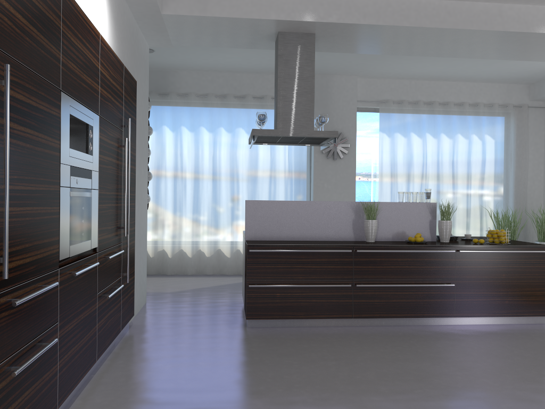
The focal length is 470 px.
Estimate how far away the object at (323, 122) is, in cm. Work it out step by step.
Edges: (322, 115), (322, 130)
Actual span ≈ 18.1 cm
Apparent span = 130 − 115 = 15 px
Depth = focal length × actual span / apparent span = 470 × 18.1 / 15 = 567.1 cm
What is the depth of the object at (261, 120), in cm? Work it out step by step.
Edges: (262, 111), (261, 128)
Actual span ≈ 19.8 cm
Apparent span = √((262 − 261)² + (128 − 111)²) = 17 px
Depth = focal length × actual span / apparent span = 470 × 19.8 / 17 = 547.4 cm
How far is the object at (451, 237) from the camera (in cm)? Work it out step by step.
Edges: (436, 237), (459, 237)
Actual span ≈ 27.6 cm
Apparent span = 459 − 436 = 23 px
Depth = focal length × actual span / apparent span = 470 × 27.6 / 23 = 564.0 cm
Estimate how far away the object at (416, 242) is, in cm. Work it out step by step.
Edges: (404, 242), (427, 242)
Actual span ≈ 25.2 cm
Apparent span = 427 − 404 = 23 px
Depth = focal length × actual span / apparent span = 470 × 25.2 / 23 = 515.0 cm
